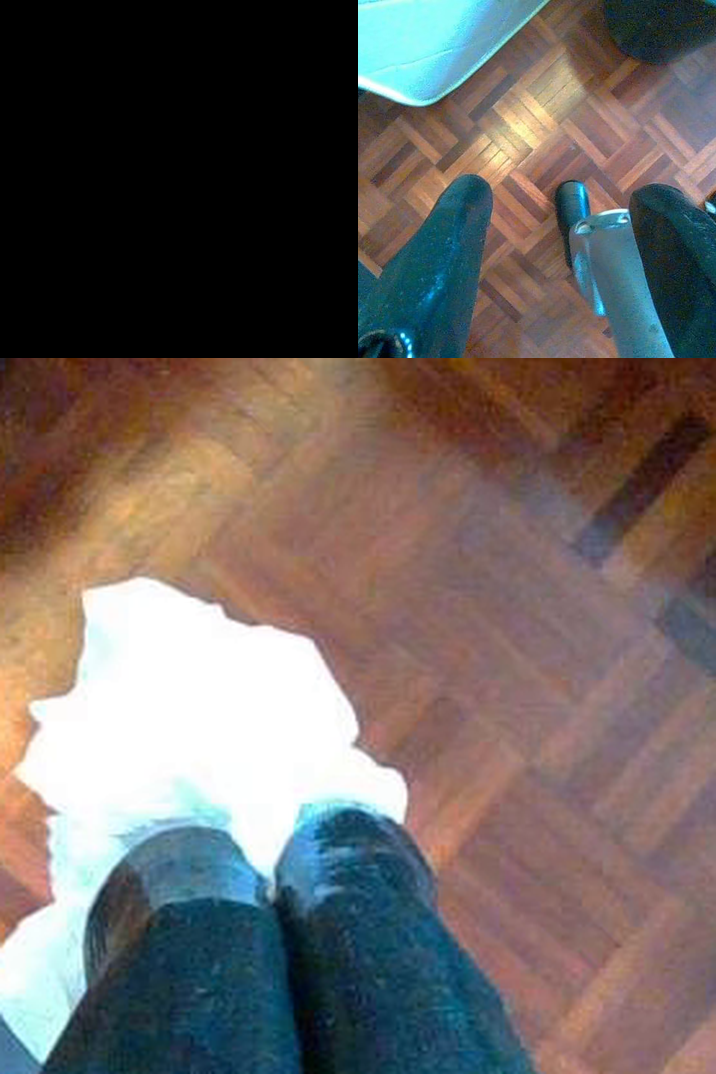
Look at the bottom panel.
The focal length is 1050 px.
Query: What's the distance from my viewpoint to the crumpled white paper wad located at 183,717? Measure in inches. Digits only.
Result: 3.9
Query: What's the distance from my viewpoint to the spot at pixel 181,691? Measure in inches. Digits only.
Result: 4.0
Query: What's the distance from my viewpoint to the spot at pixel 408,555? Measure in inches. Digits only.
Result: 27.5
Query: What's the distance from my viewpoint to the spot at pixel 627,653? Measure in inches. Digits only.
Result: 28.7
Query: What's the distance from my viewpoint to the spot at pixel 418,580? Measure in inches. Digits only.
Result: 27.6
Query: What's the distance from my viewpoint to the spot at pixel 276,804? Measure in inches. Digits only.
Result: 3.8
